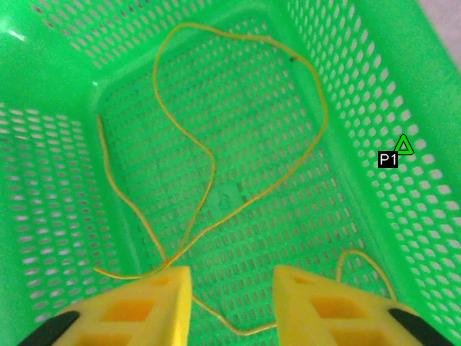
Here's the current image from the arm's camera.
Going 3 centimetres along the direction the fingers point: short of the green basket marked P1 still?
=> Yep.
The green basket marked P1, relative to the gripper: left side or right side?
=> Right.
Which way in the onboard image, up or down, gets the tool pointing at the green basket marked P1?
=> Up.
